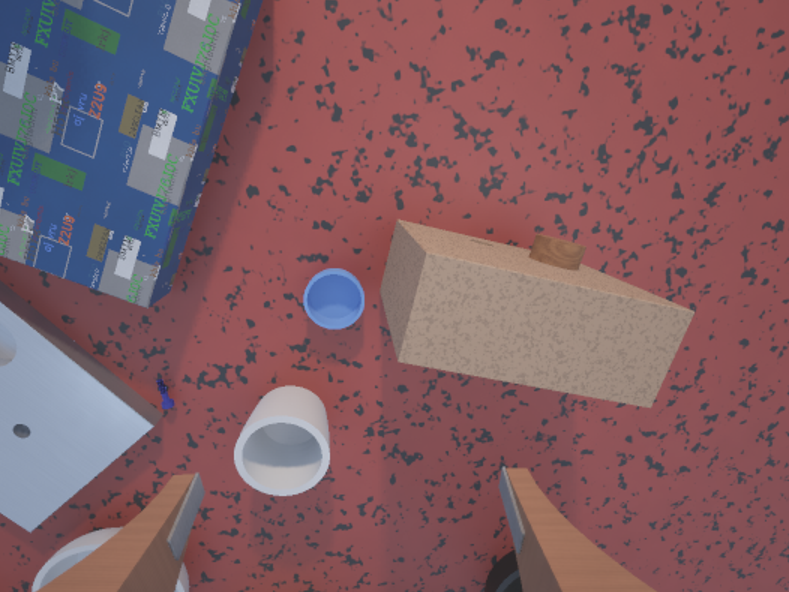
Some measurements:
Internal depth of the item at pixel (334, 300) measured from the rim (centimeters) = 1
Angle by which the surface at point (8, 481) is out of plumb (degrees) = 90
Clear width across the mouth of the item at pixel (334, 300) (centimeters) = 3
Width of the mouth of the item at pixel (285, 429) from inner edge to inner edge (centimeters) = 5
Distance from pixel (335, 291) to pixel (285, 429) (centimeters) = 10
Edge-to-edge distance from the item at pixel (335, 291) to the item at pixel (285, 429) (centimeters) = 5
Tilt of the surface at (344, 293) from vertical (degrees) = 90
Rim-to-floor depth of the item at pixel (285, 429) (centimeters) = 4
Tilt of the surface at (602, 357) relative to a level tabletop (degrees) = 0
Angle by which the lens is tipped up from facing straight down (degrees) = 17
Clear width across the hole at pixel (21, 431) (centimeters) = 1
